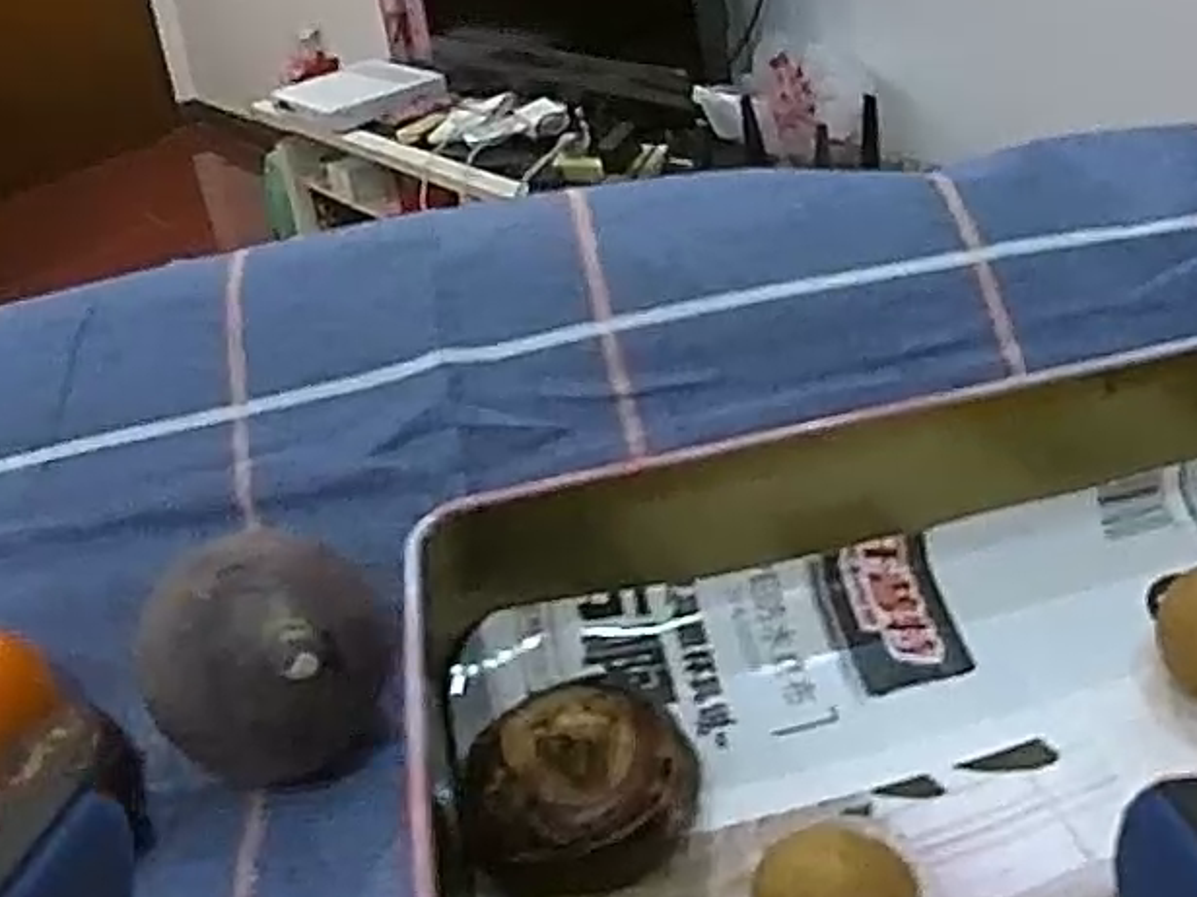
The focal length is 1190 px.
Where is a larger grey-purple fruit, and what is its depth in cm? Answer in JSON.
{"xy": [259, 643], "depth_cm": 20.3}
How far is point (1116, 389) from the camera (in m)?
0.234
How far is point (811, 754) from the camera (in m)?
0.212
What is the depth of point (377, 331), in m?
0.277
